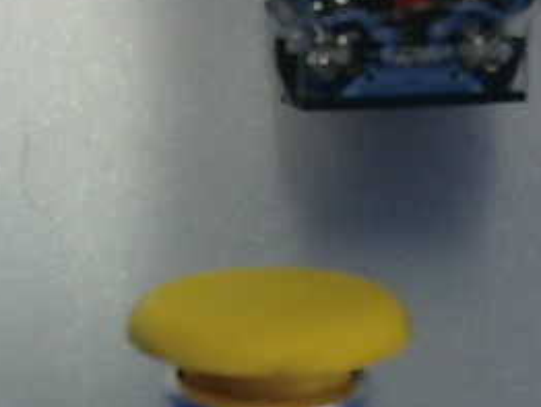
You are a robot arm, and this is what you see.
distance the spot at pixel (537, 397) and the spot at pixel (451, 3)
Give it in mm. 83
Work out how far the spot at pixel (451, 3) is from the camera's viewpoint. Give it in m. 0.135
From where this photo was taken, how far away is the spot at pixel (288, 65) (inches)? 5.6
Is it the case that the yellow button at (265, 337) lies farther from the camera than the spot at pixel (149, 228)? no
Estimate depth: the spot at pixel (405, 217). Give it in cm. 17.7
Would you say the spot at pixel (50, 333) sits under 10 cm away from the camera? no
